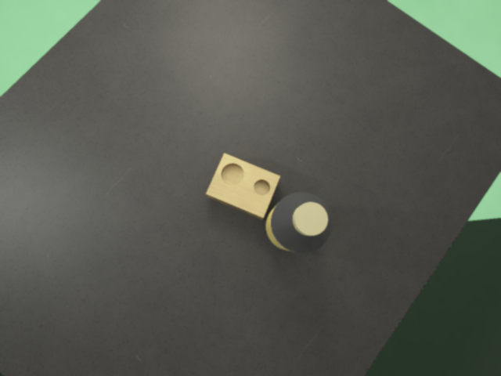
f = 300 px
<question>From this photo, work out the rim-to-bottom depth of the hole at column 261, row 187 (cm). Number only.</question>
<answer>1.8</answer>
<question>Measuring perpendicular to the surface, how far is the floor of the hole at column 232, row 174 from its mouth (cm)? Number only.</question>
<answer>1.4</answer>
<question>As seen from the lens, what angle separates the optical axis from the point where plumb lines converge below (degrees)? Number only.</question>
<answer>10</answer>
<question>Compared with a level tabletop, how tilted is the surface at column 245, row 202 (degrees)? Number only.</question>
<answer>0</answer>
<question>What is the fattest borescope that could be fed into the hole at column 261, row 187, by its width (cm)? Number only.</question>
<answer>2.1</answer>
